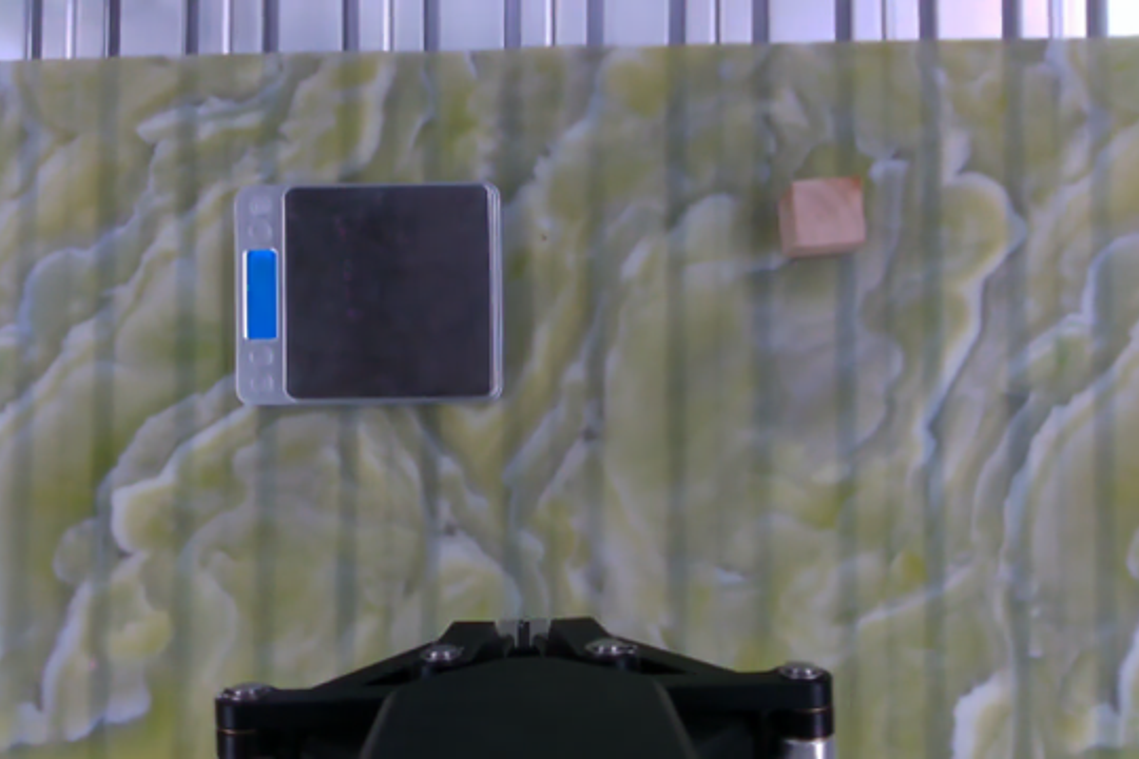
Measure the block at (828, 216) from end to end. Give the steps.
Physical size ≈ 3.6 cm
Edge pixels: (781, 221), (863, 213)
Apparent size = √((863 - 781)² + (221 - 213)²) = 82 px
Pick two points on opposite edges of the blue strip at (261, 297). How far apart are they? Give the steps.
Physical size ≈ 4.2 cm
Edge pixels: (261, 251), (261, 338)
Apparent size = 338 - 251 = 87 px
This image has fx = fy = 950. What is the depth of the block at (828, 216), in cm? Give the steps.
Depth = focal length · physical size / apparent size = 950 · 3.6 / 82 = 41.7 cm
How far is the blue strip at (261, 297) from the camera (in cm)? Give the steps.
Depth = focal length · physical size / apparent size = 950 · 4.2 / 87 = 45.9 cm
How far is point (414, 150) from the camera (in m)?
0.469
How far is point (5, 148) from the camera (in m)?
0.477
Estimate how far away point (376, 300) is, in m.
0.452
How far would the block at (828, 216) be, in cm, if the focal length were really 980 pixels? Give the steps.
Depth = focal length · physical size / apparent size = 980 · 3.6 / 82 = 43.0 cm
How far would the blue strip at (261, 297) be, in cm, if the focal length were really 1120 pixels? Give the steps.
Depth = focal length · physical size / apparent size = 1120 · 4.2 / 87 = 54.1 cm
